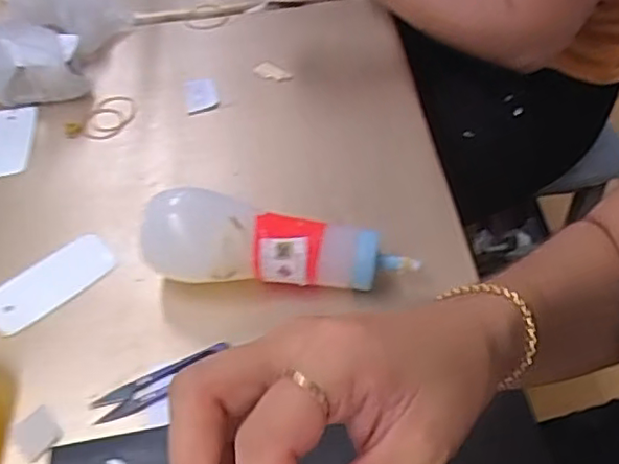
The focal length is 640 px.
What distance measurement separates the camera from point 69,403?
445 mm

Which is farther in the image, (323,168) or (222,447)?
(323,168)

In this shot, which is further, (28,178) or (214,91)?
(214,91)

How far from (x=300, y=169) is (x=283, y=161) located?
0.062 feet

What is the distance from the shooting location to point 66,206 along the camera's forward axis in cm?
59.0

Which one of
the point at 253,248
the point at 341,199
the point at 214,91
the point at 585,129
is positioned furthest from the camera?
the point at 585,129

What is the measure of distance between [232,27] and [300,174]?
27.2 cm

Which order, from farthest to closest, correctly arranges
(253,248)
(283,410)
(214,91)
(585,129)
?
1. (585,129)
2. (214,91)
3. (253,248)
4. (283,410)

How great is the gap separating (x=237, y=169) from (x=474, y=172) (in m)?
0.320

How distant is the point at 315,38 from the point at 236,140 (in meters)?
0.184

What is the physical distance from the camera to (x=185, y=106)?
0.659 metres

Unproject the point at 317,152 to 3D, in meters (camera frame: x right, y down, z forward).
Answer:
(0.007, -0.075, 0.604)

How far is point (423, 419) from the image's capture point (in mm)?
205

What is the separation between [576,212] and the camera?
0.926 meters

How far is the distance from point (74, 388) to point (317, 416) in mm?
322

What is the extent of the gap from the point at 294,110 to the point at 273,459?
0.516 m

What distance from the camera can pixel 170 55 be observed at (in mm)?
722

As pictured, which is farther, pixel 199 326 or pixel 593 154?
pixel 593 154

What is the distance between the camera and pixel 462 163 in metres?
0.761

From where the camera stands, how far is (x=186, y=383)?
0.191 metres

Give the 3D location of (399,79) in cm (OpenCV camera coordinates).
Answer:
(9.4, -15.7, 66.2)

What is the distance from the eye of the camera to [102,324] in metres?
0.494

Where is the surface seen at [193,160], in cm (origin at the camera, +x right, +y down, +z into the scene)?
(-10.9, -6.8, 60.4)
